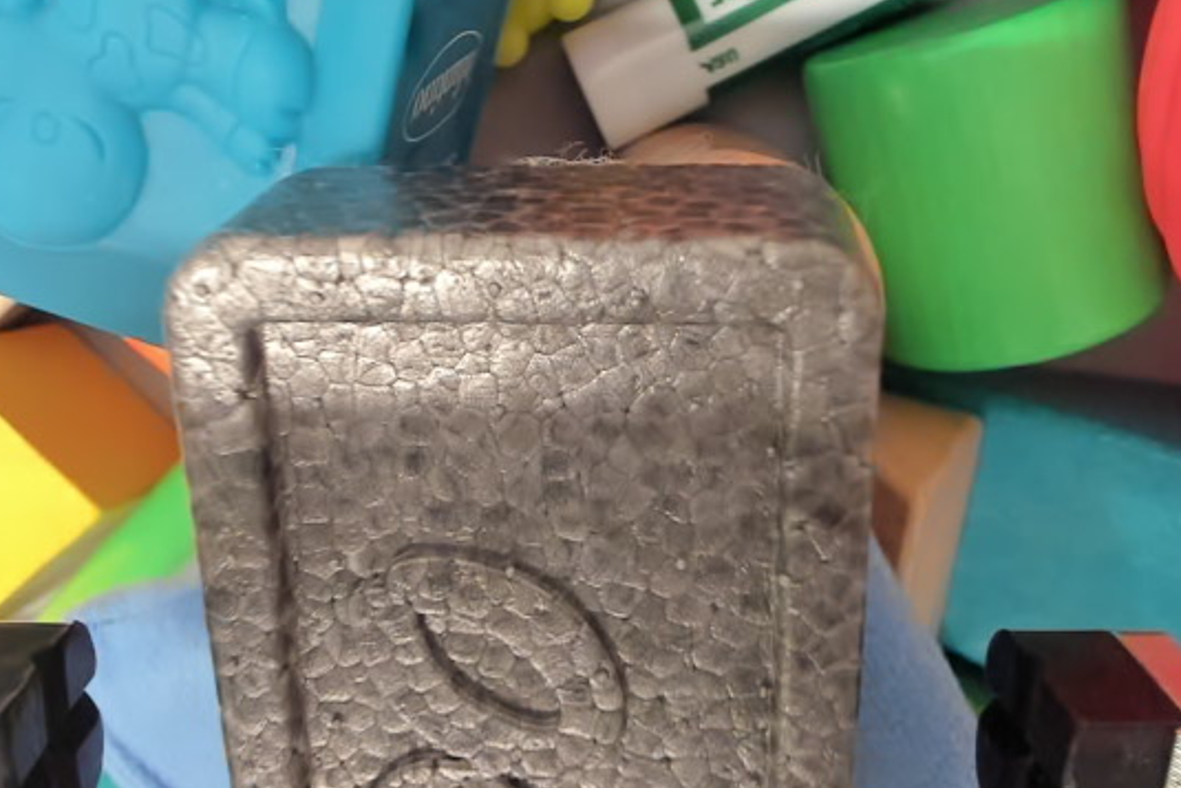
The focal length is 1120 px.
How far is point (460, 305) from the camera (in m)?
0.078
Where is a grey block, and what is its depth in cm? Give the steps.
Position in the image: (526, 427)
Edges: (199, 527), (866, 527)
Apparent size = 866 - 199 = 667 px
Actual size ≈ 4.9 cm
Depth = focal length · actual size / apparent size = 1120 · 4.9 / 667 = 8.2 cm
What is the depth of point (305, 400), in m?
0.082
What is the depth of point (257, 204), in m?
0.087
